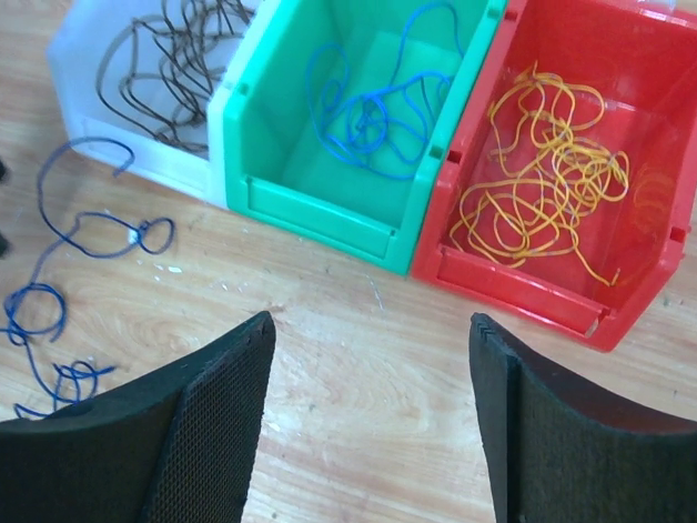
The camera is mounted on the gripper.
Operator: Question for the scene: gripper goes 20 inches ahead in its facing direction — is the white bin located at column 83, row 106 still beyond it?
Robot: No
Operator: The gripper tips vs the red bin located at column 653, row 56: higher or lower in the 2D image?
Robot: Lower
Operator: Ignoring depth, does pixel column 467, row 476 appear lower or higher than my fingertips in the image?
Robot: Lower
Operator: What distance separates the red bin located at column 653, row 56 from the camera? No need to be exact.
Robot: 11 inches
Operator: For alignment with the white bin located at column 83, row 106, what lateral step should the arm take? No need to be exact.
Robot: Left by 7 inches
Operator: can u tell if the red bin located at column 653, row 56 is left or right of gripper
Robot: Right
